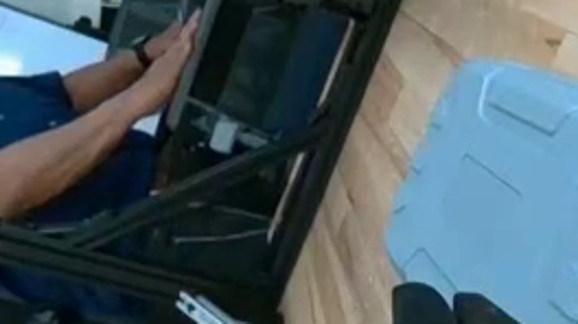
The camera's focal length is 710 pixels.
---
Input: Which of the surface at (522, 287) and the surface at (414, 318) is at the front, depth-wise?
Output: surface at (414, 318)
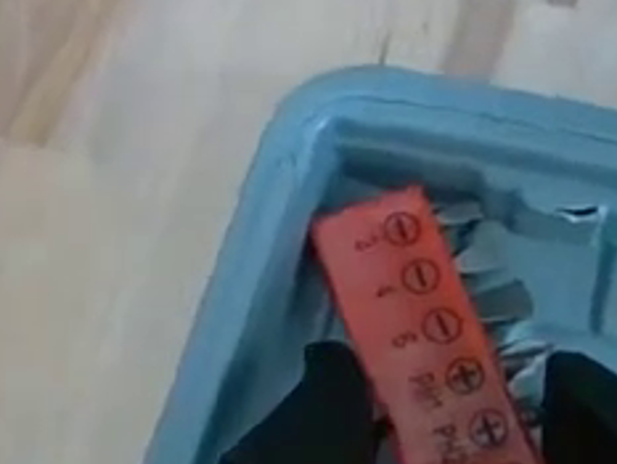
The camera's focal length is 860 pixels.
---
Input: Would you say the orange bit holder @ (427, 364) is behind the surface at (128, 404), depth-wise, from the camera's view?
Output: no
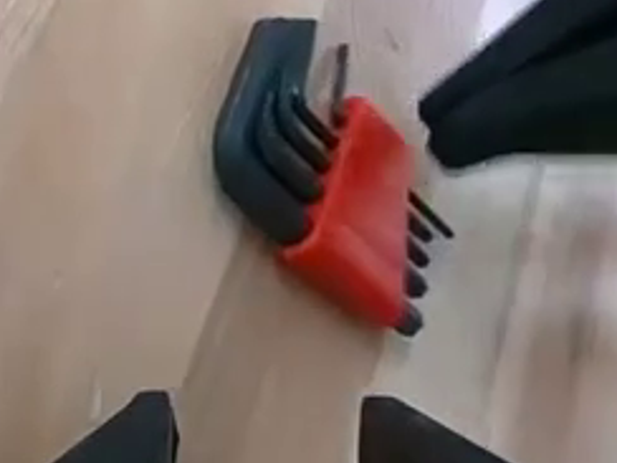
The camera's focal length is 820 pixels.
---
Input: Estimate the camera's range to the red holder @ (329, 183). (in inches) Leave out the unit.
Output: 5.7
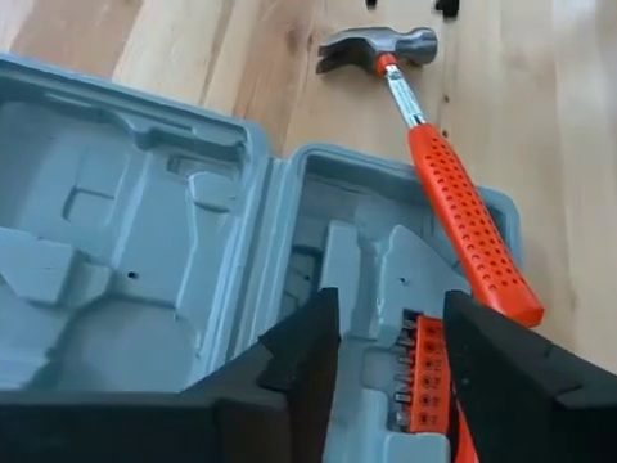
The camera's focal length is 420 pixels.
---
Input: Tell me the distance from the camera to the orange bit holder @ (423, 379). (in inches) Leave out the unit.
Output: 6.7
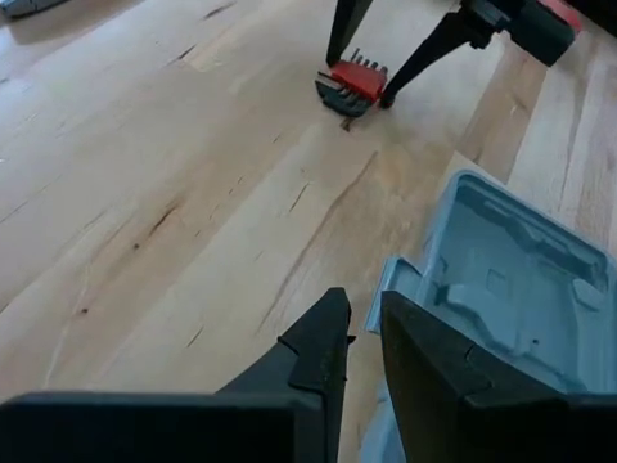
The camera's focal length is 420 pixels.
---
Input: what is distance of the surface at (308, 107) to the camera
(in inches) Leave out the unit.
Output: 10.3
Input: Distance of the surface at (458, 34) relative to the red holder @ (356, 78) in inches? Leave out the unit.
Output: 2.7
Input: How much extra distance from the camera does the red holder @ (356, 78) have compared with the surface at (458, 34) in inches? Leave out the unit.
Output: 1.7
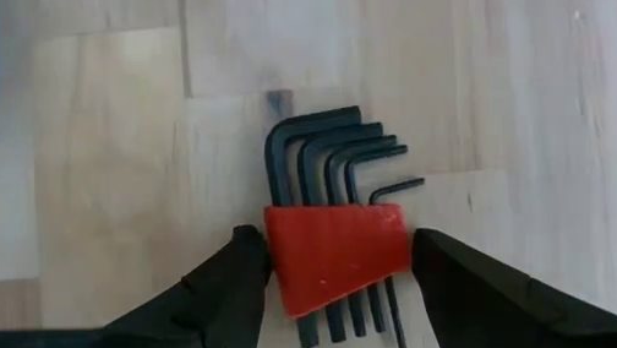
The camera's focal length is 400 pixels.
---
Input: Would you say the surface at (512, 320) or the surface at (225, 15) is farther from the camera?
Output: surface at (225, 15)
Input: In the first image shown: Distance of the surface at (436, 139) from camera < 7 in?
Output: no
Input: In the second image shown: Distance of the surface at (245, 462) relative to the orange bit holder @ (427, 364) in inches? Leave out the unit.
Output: 1.7
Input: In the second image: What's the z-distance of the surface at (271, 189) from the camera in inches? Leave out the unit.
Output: 4.6
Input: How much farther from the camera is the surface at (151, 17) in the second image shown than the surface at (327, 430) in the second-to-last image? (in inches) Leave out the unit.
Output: 4.0
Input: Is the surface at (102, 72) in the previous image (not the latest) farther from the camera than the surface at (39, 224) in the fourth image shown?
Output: yes
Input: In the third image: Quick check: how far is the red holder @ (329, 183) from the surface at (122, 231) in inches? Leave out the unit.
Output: 1.6
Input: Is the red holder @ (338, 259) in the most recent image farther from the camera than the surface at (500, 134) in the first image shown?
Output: no
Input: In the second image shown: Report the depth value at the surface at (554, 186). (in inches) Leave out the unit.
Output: 4.6
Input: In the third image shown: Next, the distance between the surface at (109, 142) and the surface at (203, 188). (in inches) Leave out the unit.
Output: 0.7
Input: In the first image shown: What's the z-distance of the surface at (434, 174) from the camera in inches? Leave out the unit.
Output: 13.8
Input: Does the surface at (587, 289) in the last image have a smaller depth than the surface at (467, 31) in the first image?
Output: yes
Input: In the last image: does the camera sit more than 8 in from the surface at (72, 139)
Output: no
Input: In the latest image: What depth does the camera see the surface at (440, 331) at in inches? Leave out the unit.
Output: 3.5
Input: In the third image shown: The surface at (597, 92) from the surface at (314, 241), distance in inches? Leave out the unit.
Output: 1.9
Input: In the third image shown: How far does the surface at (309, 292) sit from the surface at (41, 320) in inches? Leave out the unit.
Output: 2.2
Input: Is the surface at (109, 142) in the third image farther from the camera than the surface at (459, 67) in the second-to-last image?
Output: no
